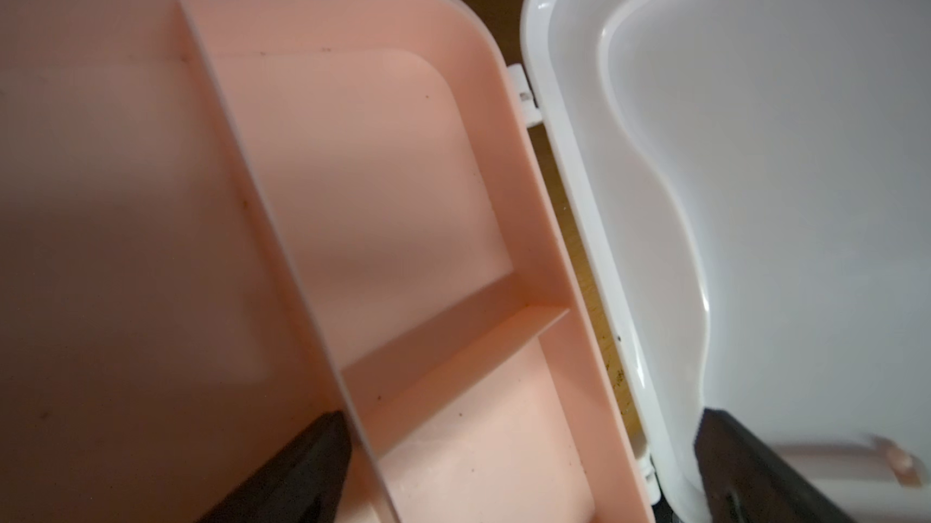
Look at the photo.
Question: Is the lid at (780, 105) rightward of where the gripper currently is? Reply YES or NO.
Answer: YES

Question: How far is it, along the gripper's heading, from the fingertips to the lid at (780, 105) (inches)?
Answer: 2.2 inches from the fingertips.

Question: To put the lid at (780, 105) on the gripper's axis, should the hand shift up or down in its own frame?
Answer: It's up.

